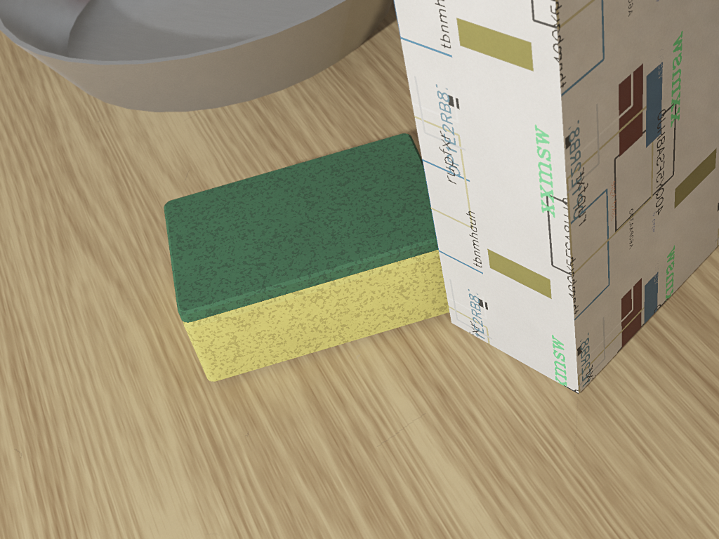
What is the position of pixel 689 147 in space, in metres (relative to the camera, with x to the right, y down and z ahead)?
(0.107, -0.040, 0.339)

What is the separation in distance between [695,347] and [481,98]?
0.426 feet

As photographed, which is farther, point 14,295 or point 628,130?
point 14,295

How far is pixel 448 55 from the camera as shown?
0.293 metres

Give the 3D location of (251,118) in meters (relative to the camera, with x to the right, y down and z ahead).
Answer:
(-0.053, -0.074, 0.510)

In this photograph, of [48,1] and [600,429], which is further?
[48,1]

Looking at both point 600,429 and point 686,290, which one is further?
point 686,290

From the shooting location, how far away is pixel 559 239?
1.014 ft

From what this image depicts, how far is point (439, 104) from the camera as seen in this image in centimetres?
31.1

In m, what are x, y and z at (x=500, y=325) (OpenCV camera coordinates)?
(0.049, 0.020, 0.365)

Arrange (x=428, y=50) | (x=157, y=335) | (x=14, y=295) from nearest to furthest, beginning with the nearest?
1. (x=428, y=50)
2. (x=157, y=335)
3. (x=14, y=295)

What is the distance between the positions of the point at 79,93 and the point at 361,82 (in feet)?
0.511

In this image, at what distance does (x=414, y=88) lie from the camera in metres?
0.315

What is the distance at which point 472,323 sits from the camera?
37.8cm

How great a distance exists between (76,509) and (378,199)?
15.3 centimetres

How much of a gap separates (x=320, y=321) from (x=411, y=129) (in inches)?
5.36

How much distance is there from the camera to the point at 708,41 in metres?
0.319

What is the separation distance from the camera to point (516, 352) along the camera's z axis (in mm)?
368

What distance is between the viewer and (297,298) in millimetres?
370

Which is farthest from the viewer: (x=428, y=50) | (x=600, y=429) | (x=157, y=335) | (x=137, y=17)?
(x=137, y=17)

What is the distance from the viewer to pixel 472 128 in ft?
1.005

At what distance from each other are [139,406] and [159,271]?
7.3 centimetres

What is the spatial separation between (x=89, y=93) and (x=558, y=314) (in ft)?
1.034
